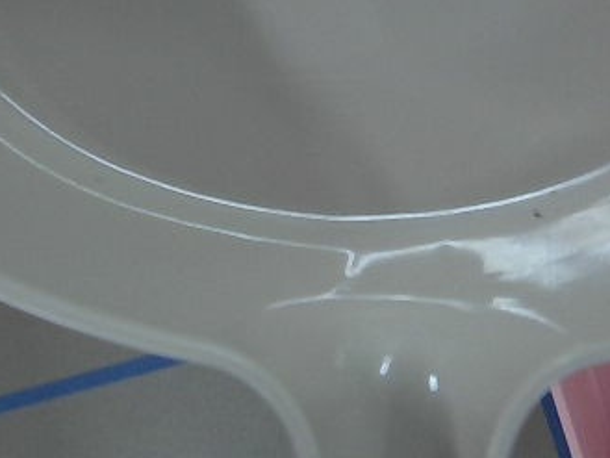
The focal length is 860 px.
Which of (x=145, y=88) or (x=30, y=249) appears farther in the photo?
(x=145, y=88)

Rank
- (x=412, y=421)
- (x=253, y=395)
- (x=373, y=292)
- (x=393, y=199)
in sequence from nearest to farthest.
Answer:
(x=412, y=421) → (x=373, y=292) → (x=393, y=199) → (x=253, y=395)

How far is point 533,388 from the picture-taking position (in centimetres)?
13.4

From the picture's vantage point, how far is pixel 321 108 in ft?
0.585

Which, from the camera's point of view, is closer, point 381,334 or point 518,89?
point 381,334

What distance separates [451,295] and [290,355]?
0.105ft

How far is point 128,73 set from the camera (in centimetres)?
17.8

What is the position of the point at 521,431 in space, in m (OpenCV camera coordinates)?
(0.113, 0.105, 0.452)

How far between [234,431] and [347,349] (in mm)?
369

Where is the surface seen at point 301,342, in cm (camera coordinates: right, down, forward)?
(-0.1, 1.8, 14.1)

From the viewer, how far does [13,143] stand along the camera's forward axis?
0.166 metres

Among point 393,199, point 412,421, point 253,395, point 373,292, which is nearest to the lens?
point 412,421

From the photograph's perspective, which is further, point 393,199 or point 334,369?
point 393,199

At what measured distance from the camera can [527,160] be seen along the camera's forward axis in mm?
173

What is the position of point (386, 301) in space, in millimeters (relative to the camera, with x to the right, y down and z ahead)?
(14, 12, 149)

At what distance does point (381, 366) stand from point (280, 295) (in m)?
0.023

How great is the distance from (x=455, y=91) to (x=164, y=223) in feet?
0.214

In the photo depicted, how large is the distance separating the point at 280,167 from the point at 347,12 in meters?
0.037

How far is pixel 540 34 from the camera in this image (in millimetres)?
176

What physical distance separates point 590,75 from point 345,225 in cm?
5.9

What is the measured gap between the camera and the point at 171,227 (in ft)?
0.534

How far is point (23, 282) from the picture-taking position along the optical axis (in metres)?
0.135

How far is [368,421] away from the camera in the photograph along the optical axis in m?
0.132
